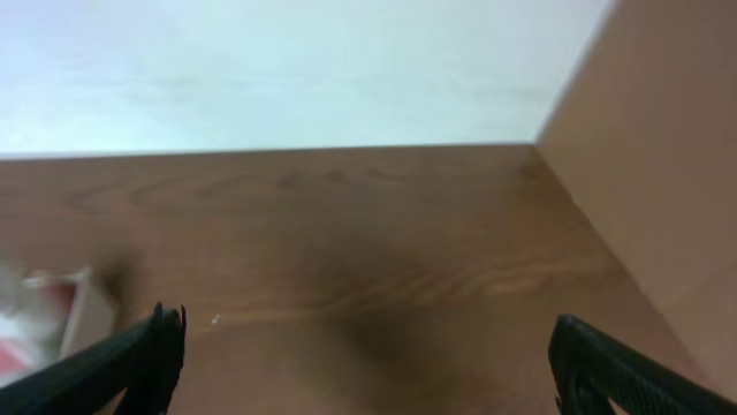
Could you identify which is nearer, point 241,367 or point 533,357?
point 241,367

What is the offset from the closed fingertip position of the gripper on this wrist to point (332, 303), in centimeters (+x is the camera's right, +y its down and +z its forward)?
(-4.6, 10.1, 42.6)

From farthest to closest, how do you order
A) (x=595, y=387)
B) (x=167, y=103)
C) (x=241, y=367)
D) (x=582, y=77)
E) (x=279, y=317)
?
(x=582, y=77) → (x=167, y=103) → (x=279, y=317) → (x=241, y=367) → (x=595, y=387)

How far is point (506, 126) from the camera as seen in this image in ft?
2.690

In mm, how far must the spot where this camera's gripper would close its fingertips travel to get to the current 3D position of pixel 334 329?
424

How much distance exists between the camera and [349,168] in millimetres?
717

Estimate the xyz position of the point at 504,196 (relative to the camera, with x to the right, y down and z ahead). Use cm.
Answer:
(27.1, -1.8, 72.2)

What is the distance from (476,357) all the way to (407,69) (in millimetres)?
484

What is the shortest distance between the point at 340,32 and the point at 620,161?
1.748 feet

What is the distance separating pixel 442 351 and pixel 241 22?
1.806ft

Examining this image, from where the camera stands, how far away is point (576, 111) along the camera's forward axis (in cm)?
74.5

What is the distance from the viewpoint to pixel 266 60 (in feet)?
1.979

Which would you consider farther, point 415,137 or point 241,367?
point 415,137

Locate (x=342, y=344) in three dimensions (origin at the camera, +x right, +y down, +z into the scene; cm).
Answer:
(-2.9, 17.9, 48.4)

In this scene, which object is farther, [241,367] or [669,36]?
[669,36]

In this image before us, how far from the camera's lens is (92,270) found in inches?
20.05

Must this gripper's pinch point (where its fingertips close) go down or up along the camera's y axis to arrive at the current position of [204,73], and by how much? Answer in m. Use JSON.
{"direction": "up", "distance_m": 0.248}

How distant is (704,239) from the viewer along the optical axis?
0.531m

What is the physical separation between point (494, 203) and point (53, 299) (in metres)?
0.661

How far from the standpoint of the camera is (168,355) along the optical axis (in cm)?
8.9

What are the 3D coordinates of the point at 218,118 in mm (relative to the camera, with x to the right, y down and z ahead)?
(-261, -156, 661)

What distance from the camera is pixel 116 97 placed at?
59.6 centimetres

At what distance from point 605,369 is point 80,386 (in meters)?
0.097

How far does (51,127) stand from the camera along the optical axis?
608 millimetres

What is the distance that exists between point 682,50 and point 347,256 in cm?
59.1

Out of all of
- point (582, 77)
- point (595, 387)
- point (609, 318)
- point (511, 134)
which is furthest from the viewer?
point (511, 134)

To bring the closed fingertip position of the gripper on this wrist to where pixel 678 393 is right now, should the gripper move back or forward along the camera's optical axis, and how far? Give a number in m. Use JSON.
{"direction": "back", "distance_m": 0.036}
